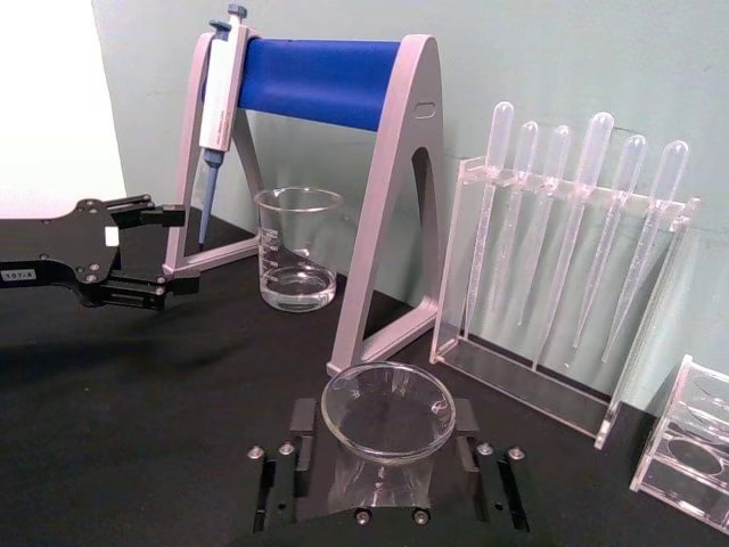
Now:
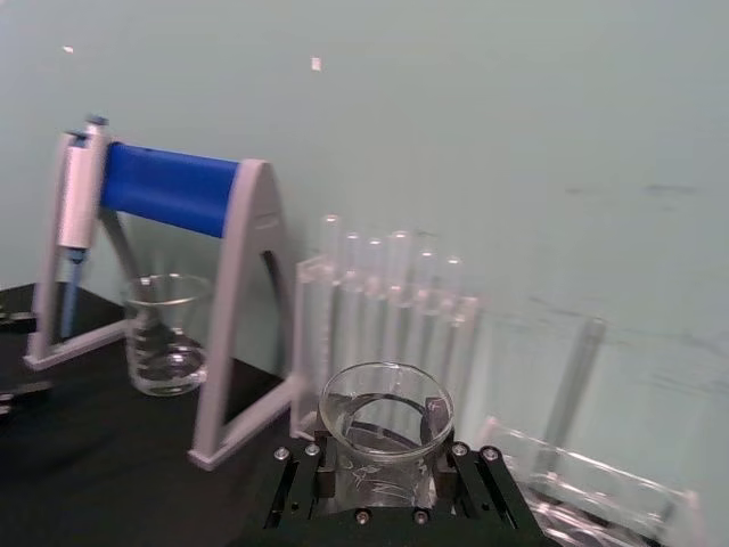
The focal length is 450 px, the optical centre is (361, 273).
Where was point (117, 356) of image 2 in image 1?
[245, 271]
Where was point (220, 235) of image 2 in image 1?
[374, 126]
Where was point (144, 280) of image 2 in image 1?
[273, 192]
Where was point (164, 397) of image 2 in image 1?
[291, 312]
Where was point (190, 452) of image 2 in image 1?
[328, 364]
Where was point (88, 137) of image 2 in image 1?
[230, 29]
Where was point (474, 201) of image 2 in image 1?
[701, 78]
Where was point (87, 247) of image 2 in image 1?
[225, 151]
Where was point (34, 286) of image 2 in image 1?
hidden
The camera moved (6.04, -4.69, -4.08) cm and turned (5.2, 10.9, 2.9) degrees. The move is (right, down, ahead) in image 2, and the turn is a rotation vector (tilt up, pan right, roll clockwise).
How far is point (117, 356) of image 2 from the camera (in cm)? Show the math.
Match in image 1: (245, 271)
Lens distortion: small
Without the rotation = (245, 271) rotated by (-5.2, -10.9, -2.9) degrees = (148, 322)
Disparity in y = 322 - 356 = -34 px
Pixels from centre = 322 - 273 = 49 px
Depth = (focal length × move down - pixels from centre × move ahead) / disparity = (450 × (-4.69) - 49 × (-4.08)) / (-34) = (-2110.5 - (-199.92)) / (-34) = -1910.58 / (-34) = 56.2 cm
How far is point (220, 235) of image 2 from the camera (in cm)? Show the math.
Match in image 1: (374, 126)
Lens distortion: small
Without the rotation = (374, 126) rotated by (-5.2, -10.9, -2.9) degrees = (282, 170)
Disparity in y = 170 - 235 = -65 px
Pixels from centre = 170 - 273 = -103 px
Depth = (focal length × move down - pixels from centre × move ahead) / disparity = (450 × (-4.69) - (-103) × (-4.08)) / (-65) = (-2110.5 - 420.24) / (-65) = -2530.74 / (-65) = 38.9 cm
